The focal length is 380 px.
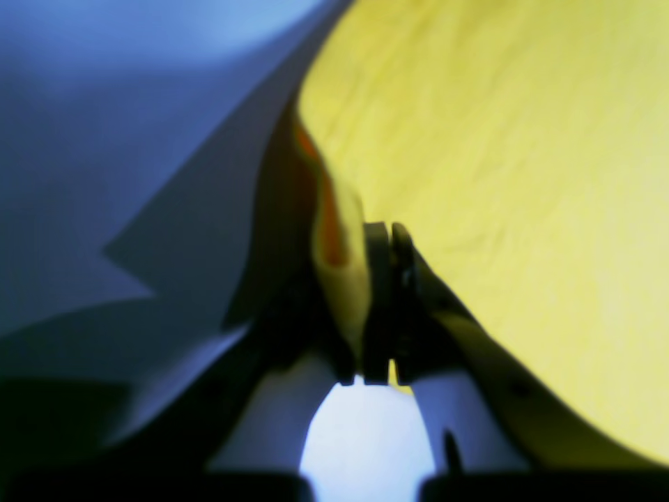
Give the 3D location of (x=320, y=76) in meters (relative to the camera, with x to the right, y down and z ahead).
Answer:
(-0.004, -0.054, 0.118)

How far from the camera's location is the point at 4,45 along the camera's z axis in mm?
82

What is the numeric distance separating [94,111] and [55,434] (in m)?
0.074

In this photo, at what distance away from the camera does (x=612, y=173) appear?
0.208 metres

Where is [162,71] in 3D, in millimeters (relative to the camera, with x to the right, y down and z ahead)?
(-42, -44, 98)

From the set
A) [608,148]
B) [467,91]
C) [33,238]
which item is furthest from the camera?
[608,148]

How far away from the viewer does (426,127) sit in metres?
0.136

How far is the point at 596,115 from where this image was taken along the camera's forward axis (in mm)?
196

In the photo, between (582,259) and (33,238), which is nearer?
(33,238)

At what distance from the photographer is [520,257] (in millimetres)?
169

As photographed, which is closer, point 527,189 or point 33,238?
point 33,238

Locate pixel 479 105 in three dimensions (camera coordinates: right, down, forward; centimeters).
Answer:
(5.9, -5.9, 15.0)

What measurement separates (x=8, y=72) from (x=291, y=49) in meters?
0.067

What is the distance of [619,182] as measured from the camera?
214mm

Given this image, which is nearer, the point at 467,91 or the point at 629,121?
the point at 467,91

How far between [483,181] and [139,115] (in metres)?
0.123

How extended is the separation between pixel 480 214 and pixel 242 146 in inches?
3.86

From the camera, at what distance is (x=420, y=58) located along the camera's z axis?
0.434ft

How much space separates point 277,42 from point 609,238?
0.694 ft

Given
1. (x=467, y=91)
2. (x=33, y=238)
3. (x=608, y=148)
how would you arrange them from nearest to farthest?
1. (x=33, y=238)
2. (x=467, y=91)
3. (x=608, y=148)

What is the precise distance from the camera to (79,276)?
92 mm

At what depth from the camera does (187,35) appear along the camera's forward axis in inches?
3.95
